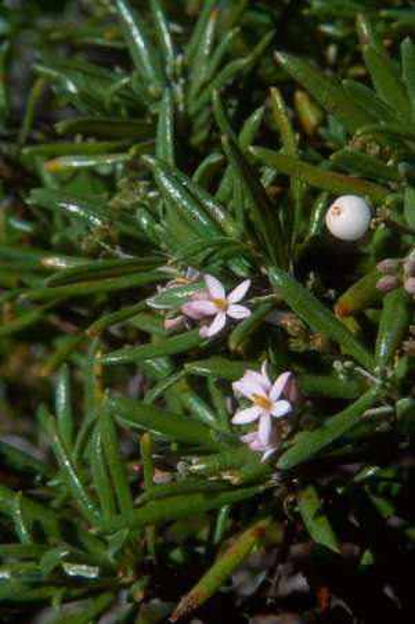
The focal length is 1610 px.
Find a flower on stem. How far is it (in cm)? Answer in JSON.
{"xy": [264, 406], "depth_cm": 21.7}
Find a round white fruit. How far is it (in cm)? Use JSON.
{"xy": [349, 217], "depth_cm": 22.4}
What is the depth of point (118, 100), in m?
0.282
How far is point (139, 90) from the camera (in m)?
0.282
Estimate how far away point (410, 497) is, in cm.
25.1
